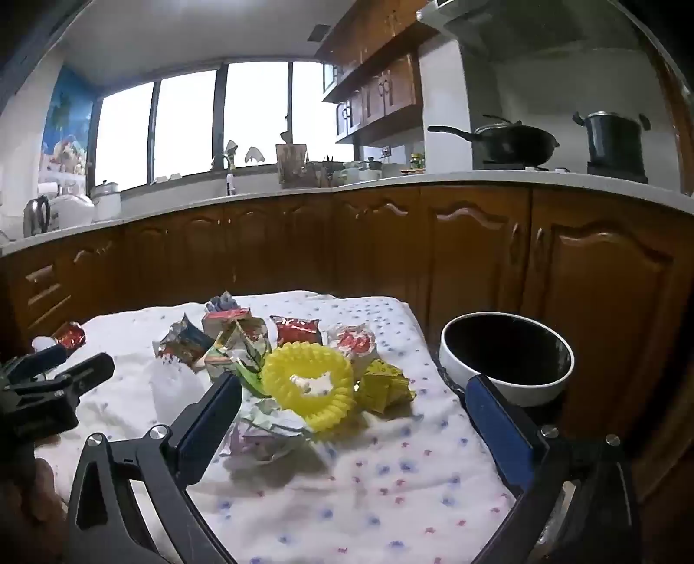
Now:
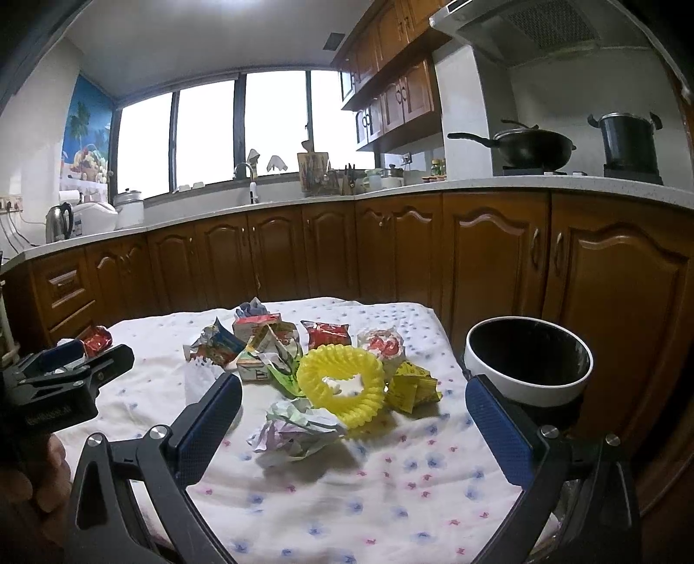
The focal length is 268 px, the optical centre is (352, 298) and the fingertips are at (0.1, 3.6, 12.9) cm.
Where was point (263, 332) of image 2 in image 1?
[230, 327]
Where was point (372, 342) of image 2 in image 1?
[342, 339]
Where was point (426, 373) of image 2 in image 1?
[398, 372]
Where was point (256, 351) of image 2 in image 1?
[224, 347]
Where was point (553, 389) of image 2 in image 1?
[536, 389]
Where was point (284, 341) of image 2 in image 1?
[253, 337]
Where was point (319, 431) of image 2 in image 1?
[285, 435]
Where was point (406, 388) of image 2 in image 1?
[377, 388]
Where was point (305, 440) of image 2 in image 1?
[270, 443]
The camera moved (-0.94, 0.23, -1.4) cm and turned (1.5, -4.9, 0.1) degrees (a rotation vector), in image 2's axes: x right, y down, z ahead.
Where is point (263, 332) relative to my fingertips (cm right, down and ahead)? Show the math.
Same point in image 1: (230, 327)
Lens distortion: small
Without the rotation = (230, 327) rotated by (-1.5, 4.9, -0.1) degrees = (256, 333)
Disparity in x = 256 − 263 = -7 px, too small to triangulate
Depth by eye ≈ 36.3 cm
Right of the camera ≈ -12.7 cm
Down from the camera ≈ 4.8 cm
From the fingertips = (right, down, depth) − fingertips = (-12.7, 4.8, 36.3) − (0.1, 3.6, 12.9) = (-12.8, 1.2, 23.4) cm
Between the fingers? no
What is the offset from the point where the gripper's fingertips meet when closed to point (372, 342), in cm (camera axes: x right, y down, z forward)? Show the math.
Same point in image 1: (342, 339)
Lens distortion: small
Without the rotation = (342, 339) rotated by (-1.5, 4.9, -0.1) degrees = (365, 346)
Disparity in x = 365 − 372 = -7 px, too small to triangulate
Depth by eye ≈ 33.0 cm
Right of the camera = (x − centre x) × depth ÷ focal length = (372 − 352) × 33.0 ÷ 268 = 2.5 cm
Down from the camera = (y − centre y) × depth ÷ focal length = (342 − 298) × 33.0 ÷ 268 = 5.4 cm
From the fingertips = (right, down, depth) − fingertips = (2.5, 5.4, 33.0) − (0.1, 3.6, 12.9) = (2.4, 1.8, 20.1) cm
Between the fingers? no
